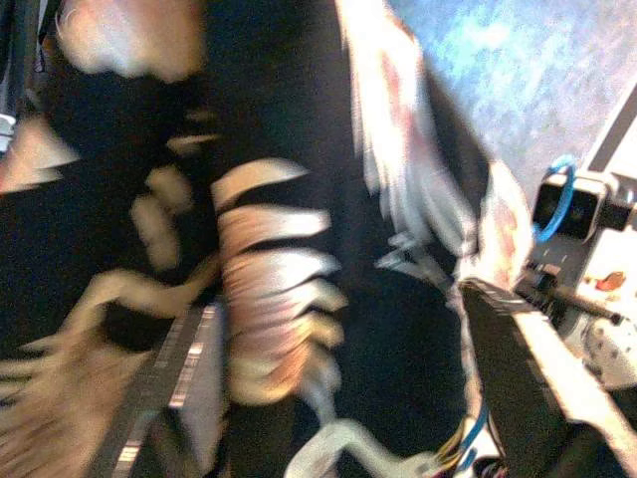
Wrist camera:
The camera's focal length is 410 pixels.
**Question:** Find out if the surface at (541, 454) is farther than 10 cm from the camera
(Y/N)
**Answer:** N

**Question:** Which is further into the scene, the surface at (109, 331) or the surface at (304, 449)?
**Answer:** surface at (304, 449)

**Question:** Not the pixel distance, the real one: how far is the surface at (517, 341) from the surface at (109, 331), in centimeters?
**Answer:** 9.1

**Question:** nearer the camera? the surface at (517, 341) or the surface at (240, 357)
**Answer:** surface at (517, 341)

